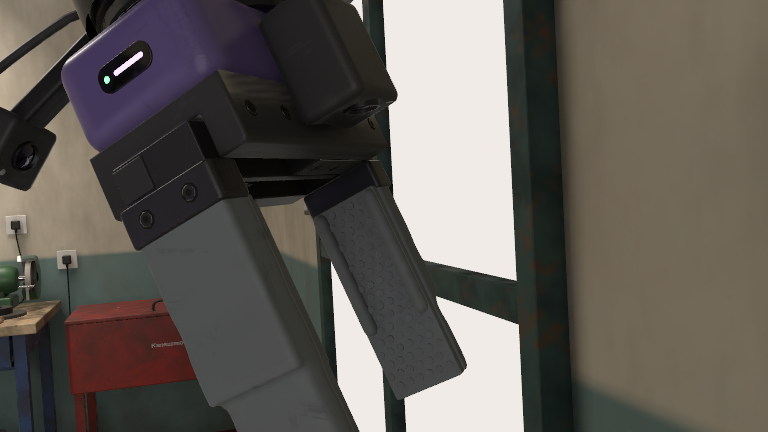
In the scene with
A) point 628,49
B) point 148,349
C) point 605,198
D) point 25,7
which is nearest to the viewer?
point 628,49

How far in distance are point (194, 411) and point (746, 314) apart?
10.471 ft

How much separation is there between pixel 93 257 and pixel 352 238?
3.25 m

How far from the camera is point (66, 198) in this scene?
319.2 centimetres

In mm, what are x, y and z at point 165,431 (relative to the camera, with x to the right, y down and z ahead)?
(-1034, 1019, 3336)

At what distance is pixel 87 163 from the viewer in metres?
3.21

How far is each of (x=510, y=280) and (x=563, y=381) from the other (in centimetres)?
14.5

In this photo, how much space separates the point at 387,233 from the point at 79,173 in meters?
3.27

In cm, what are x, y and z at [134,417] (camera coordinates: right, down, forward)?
(-116.5, 94.1, 329.4)

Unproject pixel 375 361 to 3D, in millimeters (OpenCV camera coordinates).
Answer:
(-18, 311, 1507)

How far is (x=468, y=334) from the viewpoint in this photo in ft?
3.34

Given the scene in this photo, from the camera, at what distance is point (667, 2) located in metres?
0.60

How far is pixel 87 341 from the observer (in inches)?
109.10

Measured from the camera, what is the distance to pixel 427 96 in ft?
3.66

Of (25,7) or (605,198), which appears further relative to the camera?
(25,7)

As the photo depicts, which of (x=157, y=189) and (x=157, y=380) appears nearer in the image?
(x=157, y=189)

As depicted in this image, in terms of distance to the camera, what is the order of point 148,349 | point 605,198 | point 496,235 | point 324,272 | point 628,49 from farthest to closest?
point 148,349
point 324,272
point 496,235
point 605,198
point 628,49

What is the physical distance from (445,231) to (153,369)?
83.76 inches

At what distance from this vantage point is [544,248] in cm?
76.8

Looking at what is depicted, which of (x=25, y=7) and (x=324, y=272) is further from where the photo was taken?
(x=25, y=7)

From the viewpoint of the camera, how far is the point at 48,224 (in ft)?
10.41

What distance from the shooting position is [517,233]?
797 millimetres
